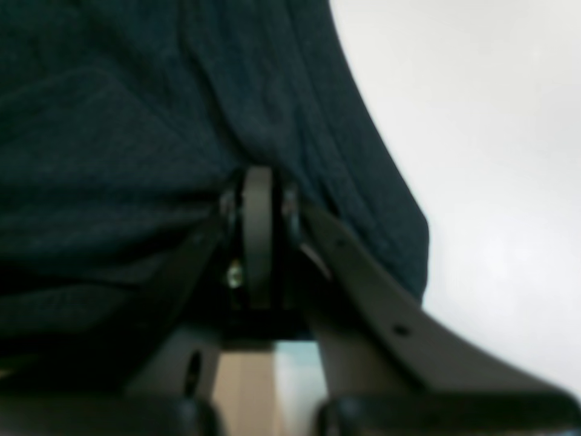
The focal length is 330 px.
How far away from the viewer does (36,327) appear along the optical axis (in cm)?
10.5

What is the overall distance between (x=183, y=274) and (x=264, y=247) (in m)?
0.032

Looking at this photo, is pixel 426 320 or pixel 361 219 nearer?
pixel 426 320

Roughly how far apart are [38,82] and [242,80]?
77mm

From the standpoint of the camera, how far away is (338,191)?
0.122m

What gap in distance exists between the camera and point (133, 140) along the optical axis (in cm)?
12.1

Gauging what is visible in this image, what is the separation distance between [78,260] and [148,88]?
0.226 ft

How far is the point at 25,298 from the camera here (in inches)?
4.22

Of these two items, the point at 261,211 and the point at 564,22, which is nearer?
the point at 261,211

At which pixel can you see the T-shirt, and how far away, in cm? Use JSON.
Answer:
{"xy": [65, 151], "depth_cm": 11.7}

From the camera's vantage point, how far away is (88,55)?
12.4 centimetres

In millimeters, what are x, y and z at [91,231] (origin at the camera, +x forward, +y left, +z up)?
(112, 70, -5)

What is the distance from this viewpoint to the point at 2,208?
11.2cm

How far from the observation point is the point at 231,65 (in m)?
0.127

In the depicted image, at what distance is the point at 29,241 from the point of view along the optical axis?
0.109m

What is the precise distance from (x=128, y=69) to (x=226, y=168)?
0.055 m

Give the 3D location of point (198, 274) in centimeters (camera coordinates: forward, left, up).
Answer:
(7.4, 2.1, -1.3)

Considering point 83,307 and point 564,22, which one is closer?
point 83,307
